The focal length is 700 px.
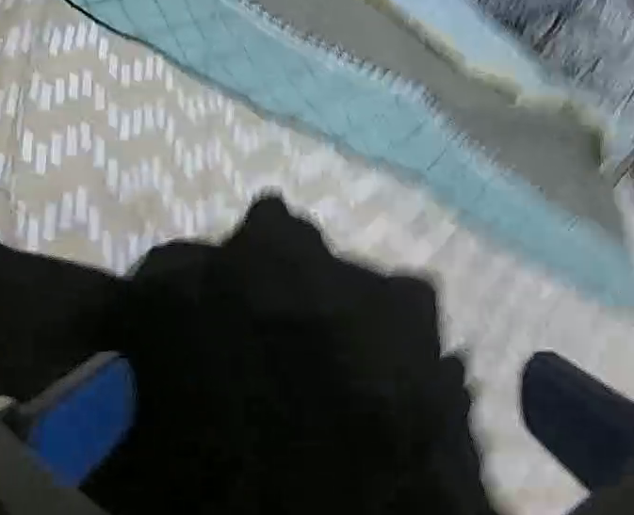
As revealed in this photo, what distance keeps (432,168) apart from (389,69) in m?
0.09

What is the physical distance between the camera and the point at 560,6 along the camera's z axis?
792 mm

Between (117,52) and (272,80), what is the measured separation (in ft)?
0.37

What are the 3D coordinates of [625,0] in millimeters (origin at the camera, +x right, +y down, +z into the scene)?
(425, -349, 857)

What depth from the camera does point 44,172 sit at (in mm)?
266

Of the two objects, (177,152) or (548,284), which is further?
(548,284)

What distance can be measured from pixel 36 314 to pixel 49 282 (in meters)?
0.01

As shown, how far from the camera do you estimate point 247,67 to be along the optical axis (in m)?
0.40

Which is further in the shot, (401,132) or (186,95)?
(401,132)

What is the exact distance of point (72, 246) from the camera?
263mm

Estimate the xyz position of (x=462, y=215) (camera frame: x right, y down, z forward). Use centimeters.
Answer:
(10.5, -3.0, 50.5)

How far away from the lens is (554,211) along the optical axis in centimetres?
66.6

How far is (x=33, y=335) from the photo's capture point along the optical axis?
19.2cm

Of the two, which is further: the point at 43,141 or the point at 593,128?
the point at 593,128

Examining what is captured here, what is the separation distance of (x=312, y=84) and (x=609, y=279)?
1.401ft

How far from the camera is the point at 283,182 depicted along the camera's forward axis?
0.38m

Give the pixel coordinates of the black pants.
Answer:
(263,362)

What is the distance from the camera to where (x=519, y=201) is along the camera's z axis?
0.62 metres
